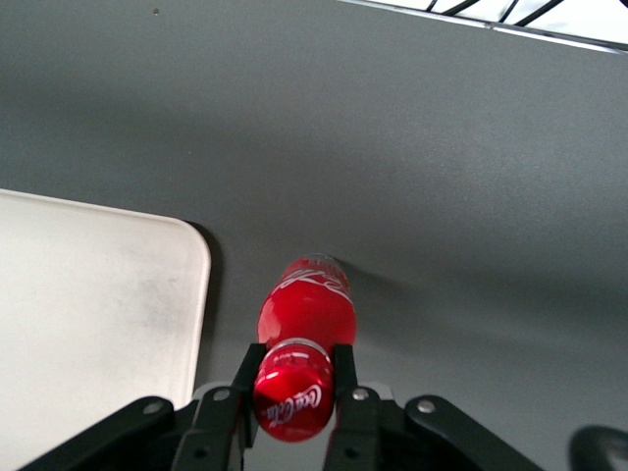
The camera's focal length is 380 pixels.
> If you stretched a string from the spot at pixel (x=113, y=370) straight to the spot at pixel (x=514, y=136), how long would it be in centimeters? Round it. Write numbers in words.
thirty-seven centimetres
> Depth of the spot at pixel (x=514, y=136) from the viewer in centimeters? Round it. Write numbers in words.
twenty-nine centimetres
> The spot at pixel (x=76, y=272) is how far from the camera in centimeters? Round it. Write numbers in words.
thirty centimetres
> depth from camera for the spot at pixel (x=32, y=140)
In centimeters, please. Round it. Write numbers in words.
twenty-nine centimetres
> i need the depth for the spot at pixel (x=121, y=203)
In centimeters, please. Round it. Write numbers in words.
thirty centimetres
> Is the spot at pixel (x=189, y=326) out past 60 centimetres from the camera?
no
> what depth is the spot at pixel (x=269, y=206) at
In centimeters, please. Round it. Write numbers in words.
thirty centimetres
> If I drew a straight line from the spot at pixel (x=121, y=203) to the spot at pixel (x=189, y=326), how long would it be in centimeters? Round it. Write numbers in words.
eleven centimetres
